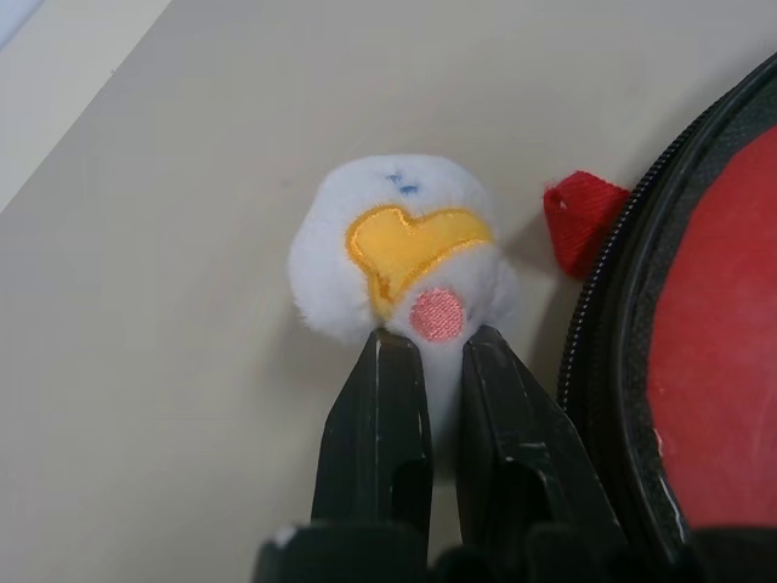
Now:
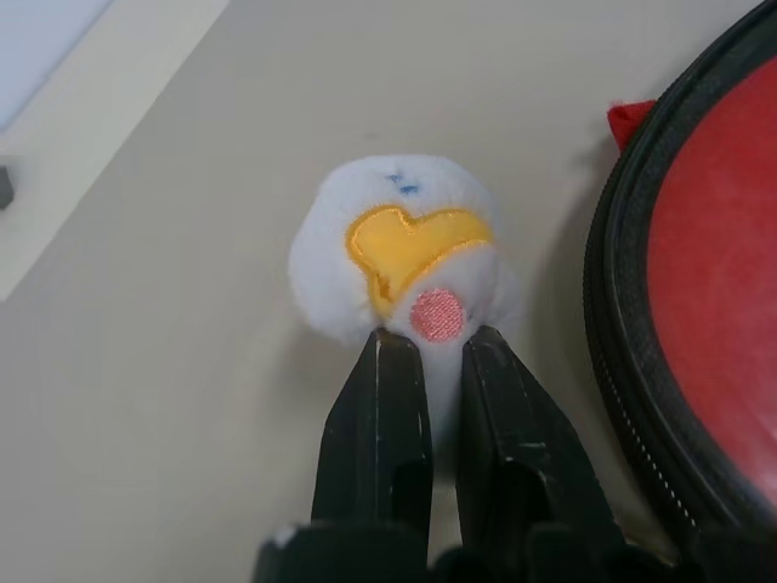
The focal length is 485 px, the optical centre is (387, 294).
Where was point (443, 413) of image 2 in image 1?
moved
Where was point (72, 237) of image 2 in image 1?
out of view
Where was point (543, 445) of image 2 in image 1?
on the gripper
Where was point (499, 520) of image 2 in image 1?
on the gripper
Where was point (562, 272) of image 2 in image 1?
hidden
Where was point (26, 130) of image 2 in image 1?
out of view
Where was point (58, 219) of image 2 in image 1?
out of view
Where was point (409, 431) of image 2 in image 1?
on the gripper
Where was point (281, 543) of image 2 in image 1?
on the gripper
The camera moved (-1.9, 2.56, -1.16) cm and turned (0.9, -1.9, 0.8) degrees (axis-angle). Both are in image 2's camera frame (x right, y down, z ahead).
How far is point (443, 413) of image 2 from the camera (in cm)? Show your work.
In image 1: it moved, so can't triangulate
Estimated depth ≈ 8.2 cm
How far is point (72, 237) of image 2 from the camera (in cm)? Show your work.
In image 1: out of view, so can't triangulate
Estimated depth ≈ 25.9 cm
